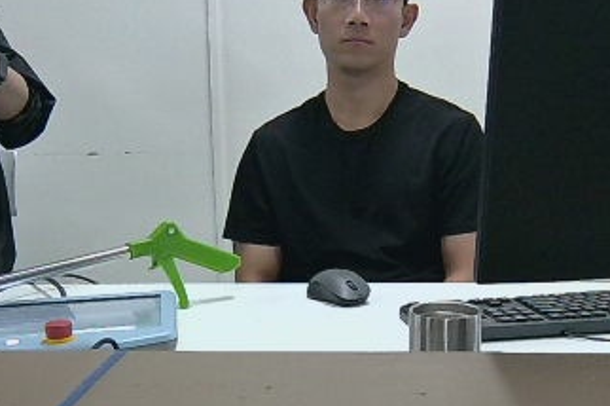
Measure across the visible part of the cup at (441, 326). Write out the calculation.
Real size ≈ 5.5 cm
Edges: (408, 326), (480, 326)
Size in pixels = 480 - 408 = 72 px
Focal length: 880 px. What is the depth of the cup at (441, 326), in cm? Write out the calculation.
Depth = focal length × real size / size in pixels = 880 × 5.5 / 72 = 67.2 cm
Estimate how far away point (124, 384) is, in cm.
58.9
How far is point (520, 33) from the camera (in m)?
0.648
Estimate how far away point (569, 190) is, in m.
0.699
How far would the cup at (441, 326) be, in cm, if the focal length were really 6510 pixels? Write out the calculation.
Depth = focal length × real size / size in pixels = 6510 × 5.5 / 72 = 497.3 cm
